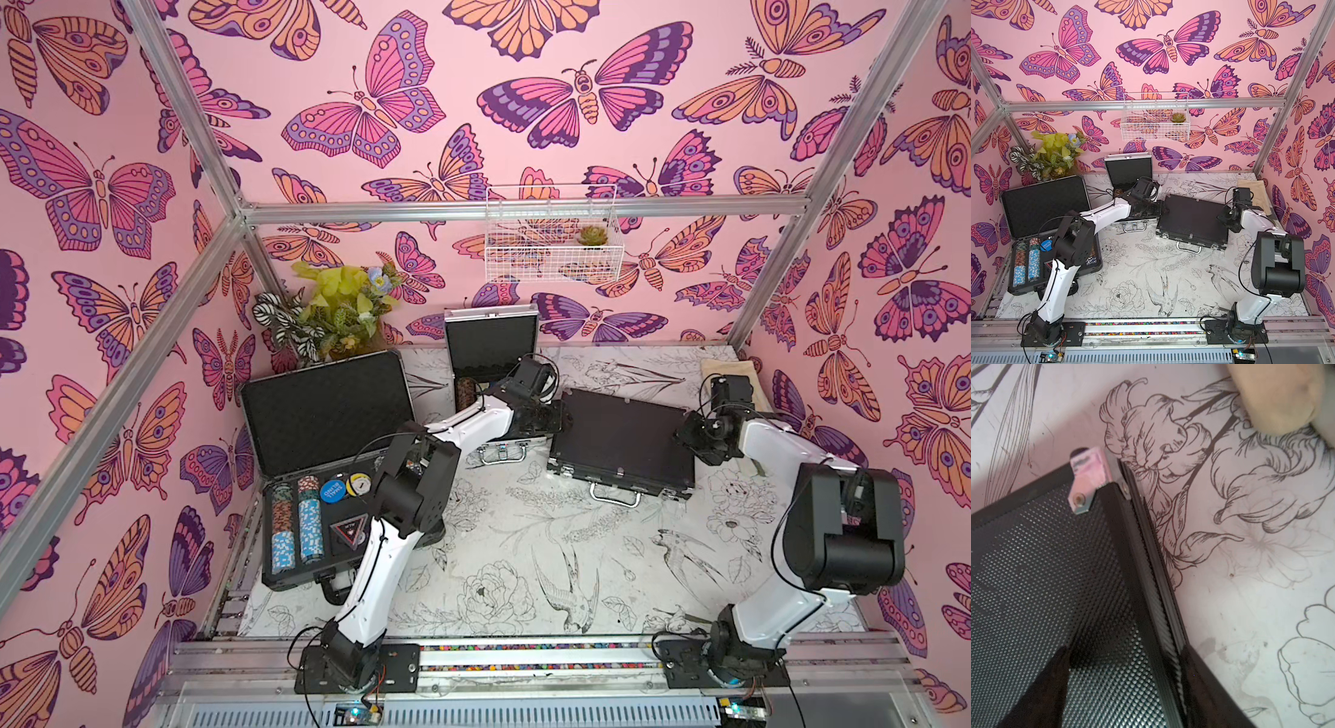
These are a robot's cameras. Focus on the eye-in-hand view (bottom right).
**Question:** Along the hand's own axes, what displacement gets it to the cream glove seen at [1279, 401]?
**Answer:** 7.7 cm right, 10.1 cm up, 5.8 cm forward.

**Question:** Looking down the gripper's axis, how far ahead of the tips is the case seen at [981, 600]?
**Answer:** 2.5 cm.

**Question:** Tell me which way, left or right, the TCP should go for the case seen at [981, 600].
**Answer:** Left.

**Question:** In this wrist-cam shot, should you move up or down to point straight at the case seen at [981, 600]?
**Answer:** Up.

